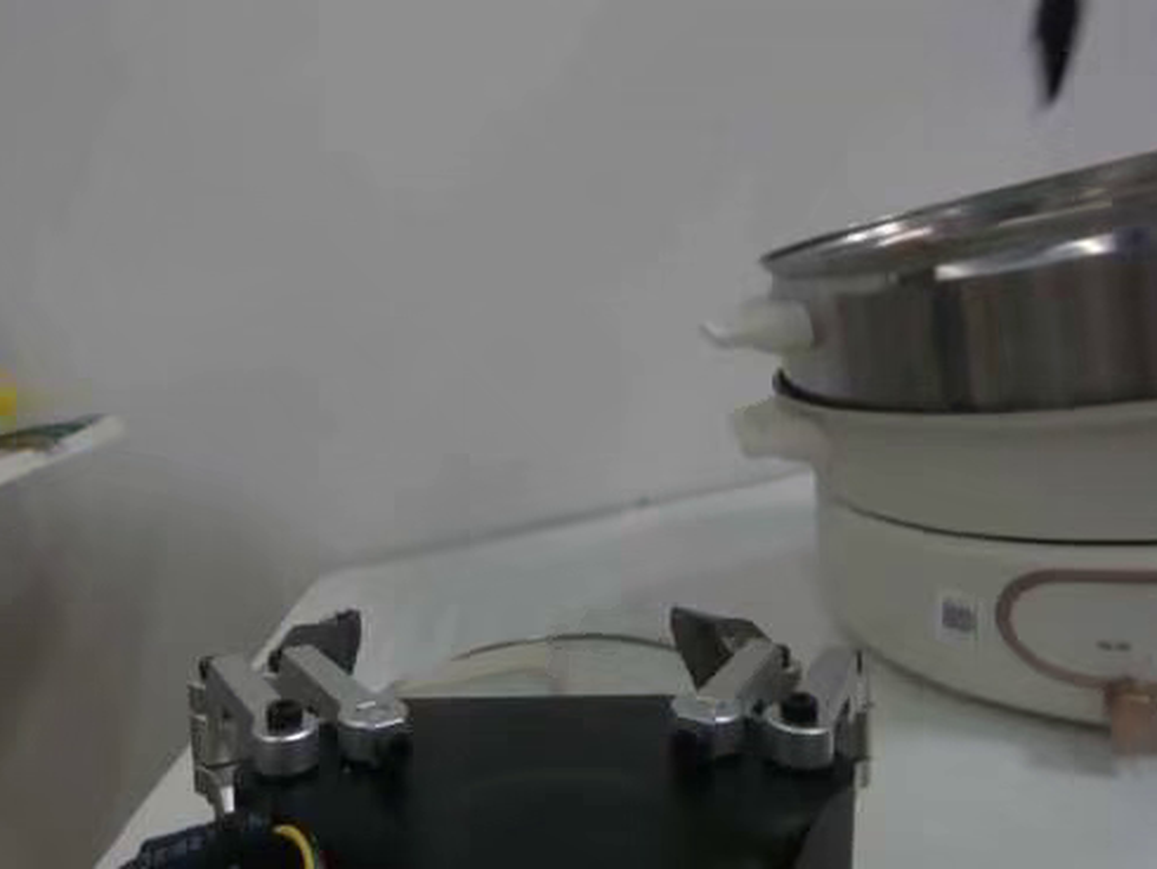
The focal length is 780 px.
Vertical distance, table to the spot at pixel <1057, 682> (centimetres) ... 3
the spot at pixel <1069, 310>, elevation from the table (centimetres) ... 19
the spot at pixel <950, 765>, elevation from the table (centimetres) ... 0
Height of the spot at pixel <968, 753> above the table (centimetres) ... 0
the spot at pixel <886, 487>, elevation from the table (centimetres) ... 11
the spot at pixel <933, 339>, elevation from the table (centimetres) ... 18
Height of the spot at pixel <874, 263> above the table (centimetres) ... 21
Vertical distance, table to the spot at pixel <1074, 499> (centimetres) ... 11
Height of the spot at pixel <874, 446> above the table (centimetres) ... 13
